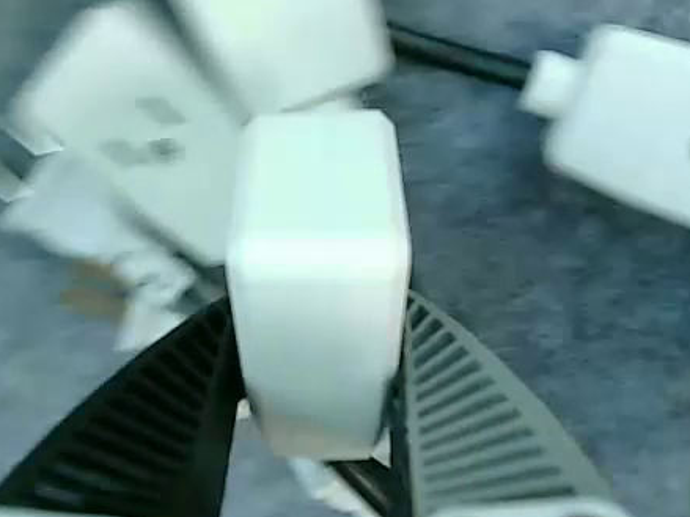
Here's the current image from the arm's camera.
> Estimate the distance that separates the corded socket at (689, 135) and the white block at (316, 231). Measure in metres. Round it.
0.08m
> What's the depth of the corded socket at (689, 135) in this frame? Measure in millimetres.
133mm
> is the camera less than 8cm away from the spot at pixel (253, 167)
no
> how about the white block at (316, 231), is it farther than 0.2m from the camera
no
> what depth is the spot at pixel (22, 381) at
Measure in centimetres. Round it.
19cm
